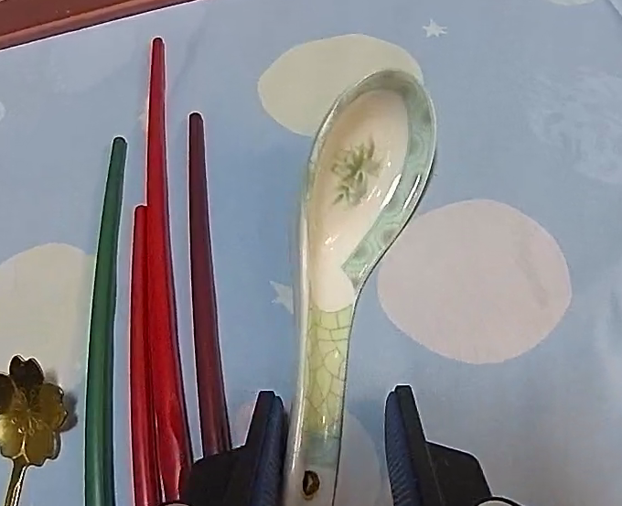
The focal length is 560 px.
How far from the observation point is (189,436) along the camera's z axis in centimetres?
12.7

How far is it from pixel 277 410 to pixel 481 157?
9.3 cm

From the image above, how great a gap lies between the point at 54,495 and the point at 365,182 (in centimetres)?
11.2

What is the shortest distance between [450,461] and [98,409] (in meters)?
0.09

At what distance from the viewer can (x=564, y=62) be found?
0.579 feet

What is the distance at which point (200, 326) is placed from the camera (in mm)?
139

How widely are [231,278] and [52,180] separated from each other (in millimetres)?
78

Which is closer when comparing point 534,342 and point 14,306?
point 534,342

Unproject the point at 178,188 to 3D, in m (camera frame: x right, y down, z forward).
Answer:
(-0.039, -0.019, 0.166)

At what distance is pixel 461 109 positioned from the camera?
169mm

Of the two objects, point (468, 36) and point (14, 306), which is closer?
point (14, 306)

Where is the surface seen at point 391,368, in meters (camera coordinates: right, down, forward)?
(0.019, 0.027, 0.129)

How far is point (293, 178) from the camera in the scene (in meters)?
0.16

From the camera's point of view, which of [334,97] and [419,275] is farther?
[334,97]

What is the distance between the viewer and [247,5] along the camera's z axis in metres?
0.21

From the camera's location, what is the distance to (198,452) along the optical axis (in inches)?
4.93

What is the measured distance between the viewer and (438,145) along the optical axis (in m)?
0.16
